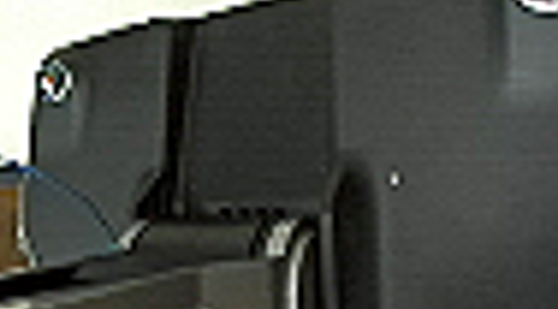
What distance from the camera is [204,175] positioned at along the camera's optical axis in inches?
22.97

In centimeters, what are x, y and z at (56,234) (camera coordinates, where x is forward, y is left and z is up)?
(62.6, 27.2, -9.9)

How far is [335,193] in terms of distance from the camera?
45.9 cm

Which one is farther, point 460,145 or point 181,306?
point 460,145

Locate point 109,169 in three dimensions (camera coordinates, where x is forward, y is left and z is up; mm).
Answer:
(604, 197, -17)

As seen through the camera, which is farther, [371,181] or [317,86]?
[317,86]

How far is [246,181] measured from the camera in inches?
22.03

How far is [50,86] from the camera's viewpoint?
653 millimetres

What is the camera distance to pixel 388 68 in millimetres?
484

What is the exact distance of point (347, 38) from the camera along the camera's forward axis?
0.502 m

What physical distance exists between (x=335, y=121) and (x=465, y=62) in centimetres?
11.4

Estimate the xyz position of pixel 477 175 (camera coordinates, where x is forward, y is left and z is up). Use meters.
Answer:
(0.447, -0.153, -0.016)

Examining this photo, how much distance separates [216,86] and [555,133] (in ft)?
1.086

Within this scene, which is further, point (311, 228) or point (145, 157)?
point (145, 157)

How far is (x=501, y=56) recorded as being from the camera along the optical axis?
0.453 metres

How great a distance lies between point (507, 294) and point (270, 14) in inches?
14.25

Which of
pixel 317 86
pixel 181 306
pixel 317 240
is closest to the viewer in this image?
pixel 181 306

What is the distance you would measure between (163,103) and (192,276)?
0.998 feet

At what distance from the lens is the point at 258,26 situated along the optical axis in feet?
1.988

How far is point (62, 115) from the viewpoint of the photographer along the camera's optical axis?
0.653m

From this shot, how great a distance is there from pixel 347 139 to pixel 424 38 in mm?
106

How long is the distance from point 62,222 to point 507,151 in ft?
1.574

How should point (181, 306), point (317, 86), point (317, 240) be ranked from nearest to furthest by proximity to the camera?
point (181, 306), point (317, 240), point (317, 86)
